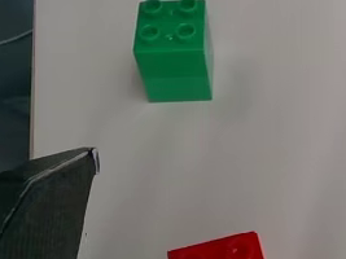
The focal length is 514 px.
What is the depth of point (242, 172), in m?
0.220
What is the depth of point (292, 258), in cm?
19.5
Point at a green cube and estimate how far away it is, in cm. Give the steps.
Location: (173, 46)
Opposite edges: (167, 0), (175, 101)
Span in the image = √((175 − 167)² + (101 − 0)²) = 101 px
Real span ≈ 4.6 cm
Depth = focal length × real span / span in the image = 514 × 4.6 / 101 = 23.4 cm
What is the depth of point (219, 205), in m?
0.211
